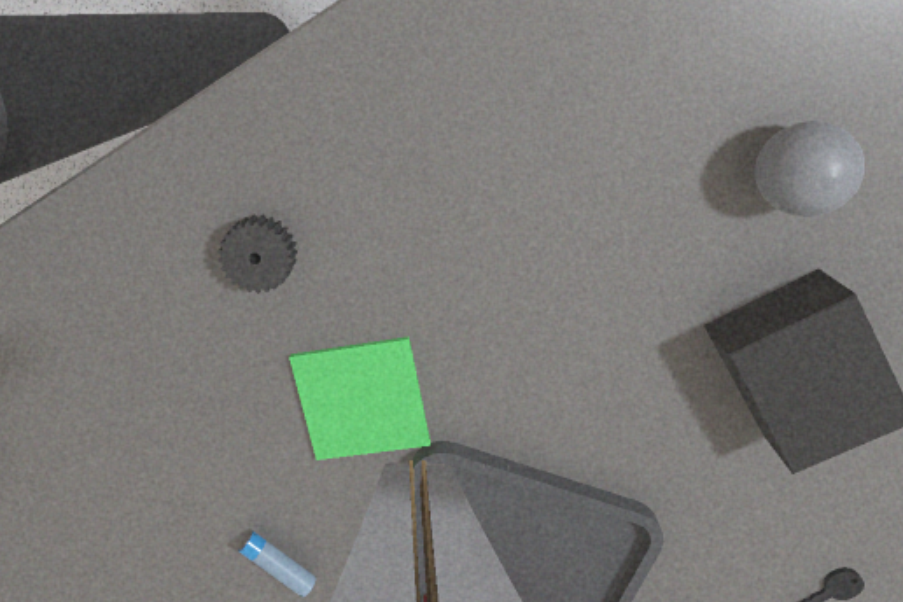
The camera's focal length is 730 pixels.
Q: How far must the end effector travel sideways and vertically to aim directly at the battery?
A: left by 2.8 inches / down by 9.0 inches
Q: If I want the fingers aimed exactly at the tray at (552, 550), how do I shift them without going forward?
A: right by 3.6 inches / down by 8.5 inches
Q: camera view, up or down, to get the fingers pointed at the ball
A: up
Q: In the wrist camera image, what side-to-side and up-down translation aligns the tool tip with the key?
A: right by 10.1 inches / down by 9.0 inches
